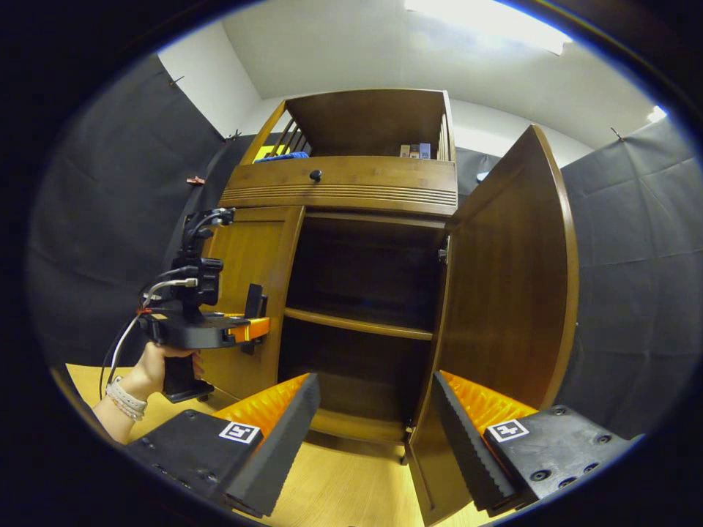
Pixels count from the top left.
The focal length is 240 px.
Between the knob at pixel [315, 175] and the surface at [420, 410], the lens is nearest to the surface at [420, 410].
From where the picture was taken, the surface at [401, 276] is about 73.5 cm away.
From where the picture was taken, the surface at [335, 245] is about 78.6 cm away.
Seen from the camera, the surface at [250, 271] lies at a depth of 44.1 cm.
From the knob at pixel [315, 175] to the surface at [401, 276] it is 45.2 cm.
